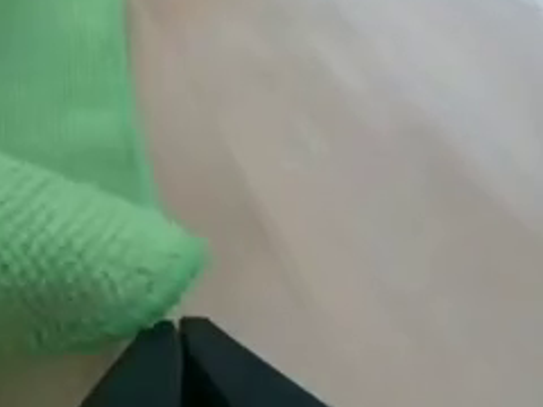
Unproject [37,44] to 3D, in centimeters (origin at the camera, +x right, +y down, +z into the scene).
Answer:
(-7.5, -5.2, 22.7)

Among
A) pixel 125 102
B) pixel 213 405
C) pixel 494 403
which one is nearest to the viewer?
pixel 213 405

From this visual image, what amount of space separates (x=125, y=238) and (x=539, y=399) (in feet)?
0.343

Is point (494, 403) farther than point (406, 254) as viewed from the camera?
No

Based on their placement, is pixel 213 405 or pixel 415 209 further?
pixel 415 209

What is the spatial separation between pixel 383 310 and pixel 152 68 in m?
0.109

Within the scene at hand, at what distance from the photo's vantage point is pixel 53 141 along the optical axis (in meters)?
0.198

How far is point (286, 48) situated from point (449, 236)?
0.298 ft

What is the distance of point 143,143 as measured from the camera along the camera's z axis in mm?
207

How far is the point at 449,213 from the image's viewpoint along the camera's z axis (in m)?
0.209

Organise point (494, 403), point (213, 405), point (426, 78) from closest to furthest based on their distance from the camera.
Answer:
point (213, 405), point (494, 403), point (426, 78)

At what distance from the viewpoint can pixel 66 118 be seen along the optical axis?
0.672 feet

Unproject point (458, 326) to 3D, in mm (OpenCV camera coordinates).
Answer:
(41, 29, 182)

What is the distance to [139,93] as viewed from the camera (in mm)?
226

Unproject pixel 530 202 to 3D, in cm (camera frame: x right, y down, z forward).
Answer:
(6.7, 0.0, 21.8)

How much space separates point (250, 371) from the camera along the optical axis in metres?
0.086

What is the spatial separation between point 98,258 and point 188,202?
0.290 feet

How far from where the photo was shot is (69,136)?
7.89 inches

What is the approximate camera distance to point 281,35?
26.2 centimetres

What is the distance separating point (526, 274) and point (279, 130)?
0.076 m

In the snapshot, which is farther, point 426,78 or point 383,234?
point 426,78

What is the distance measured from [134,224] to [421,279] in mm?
96

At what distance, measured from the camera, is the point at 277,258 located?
187mm
